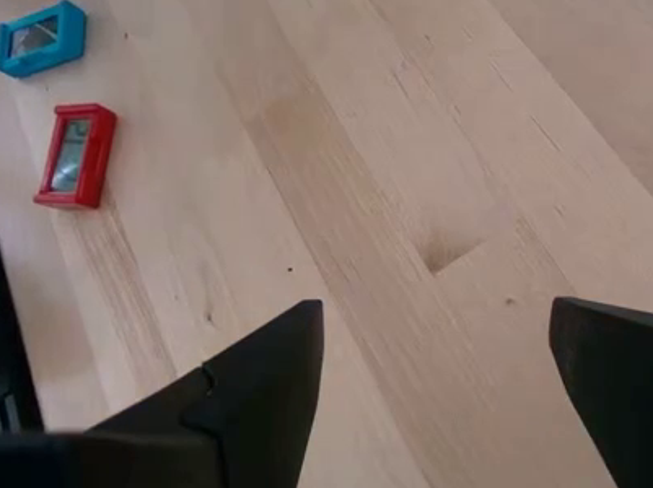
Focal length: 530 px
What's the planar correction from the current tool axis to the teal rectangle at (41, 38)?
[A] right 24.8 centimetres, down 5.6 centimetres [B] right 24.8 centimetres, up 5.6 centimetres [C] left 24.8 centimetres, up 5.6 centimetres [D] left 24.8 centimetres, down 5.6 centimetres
[C]
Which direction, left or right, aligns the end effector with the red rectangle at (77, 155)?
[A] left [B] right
[A]
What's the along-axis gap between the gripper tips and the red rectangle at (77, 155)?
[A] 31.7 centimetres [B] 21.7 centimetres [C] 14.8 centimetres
[B]
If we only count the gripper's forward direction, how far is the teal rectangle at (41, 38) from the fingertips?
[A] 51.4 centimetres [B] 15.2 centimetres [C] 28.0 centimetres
[C]
